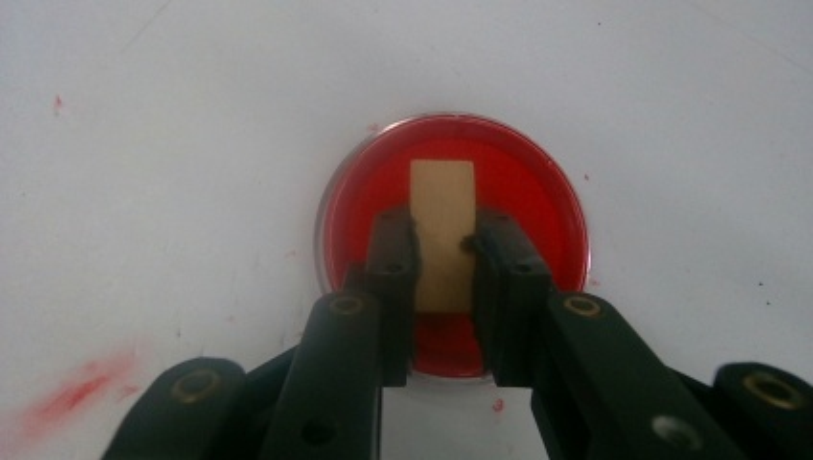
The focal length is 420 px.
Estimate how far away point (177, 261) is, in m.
0.13
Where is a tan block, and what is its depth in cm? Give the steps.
Location: (441, 230)
Endpoints: (442, 161), (442, 313)
Span in pixels = 313 - 161 = 152 px
Actual span ≈ 3.4 cm
Depth = focal length × actual span / span in pixels = 420 × 3.4 / 152 = 9.4 cm
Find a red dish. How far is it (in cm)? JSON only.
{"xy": [535, 192], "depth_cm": 12.6}
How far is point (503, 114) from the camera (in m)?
0.14
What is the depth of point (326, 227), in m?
0.12
